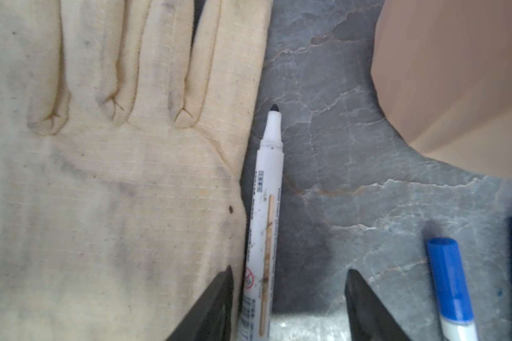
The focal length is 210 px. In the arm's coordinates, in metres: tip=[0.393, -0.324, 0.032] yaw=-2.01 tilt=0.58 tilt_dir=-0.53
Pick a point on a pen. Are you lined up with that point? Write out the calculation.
Pen: pixel (254, 322)
Going straight down, the gripper lands at: (281, 272)
Gap right in the picture ≈ -0.013 m
Gap up in the picture ≈ -0.017 m
Picture right, in the arm's axes = (cos(yaw), sin(yaw)) = (cos(-2.01), sin(-2.01)) = (-0.425, -0.905)
Picture up, in the arm's axes = (-sin(yaw), cos(yaw)) = (0.905, -0.425)
Move = gap right × picture right + gap up × picture up = -0.013 × (-0.425, -0.905) + (-0.017) × (0.905, -0.425) = (-0.010, 0.019) m
New position = tip + move = (0.393, -0.324) + (-0.010, 0.019) = (0.383, -0.305) m
Distance to move = √((-0.010)² + 0.019²) = 0.021 m
Lined up (within 0.02 m)? 0.021 ≥ 0.02, so no
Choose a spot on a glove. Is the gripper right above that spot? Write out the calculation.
Glove: pixel (116, 115)
Going straight down, the gripper lands at: (281, 272)
Gap right in the picture ≈ -0.080 m
Gap up in the picture ≈ 0.075 m
Picture right, in the arm's axes = (cos(yaw), sin(yaw)) = (cos(-2.01), sin(-2.01)) = (-0.425, -0.905)
Picture up, in the arm's axes = (-sin(yaw), cos(yaw)) = (0.905, -0.425)
Move = gap right × picture right + gap up × picture up = -0.080 × (-0.425, -0.905) + 0.075 × (0.905, -0.425) = (0.102, 0.041) m
New position = tip + move = (0.393, -0.324) + (0.102, 0.041) = (0.495, -0.283) m
Distance to move = √(0.102² + 0.041²) = 0.110 m
Lined up (within 0.02 m)? 0.110 ≥ 0.02, so no
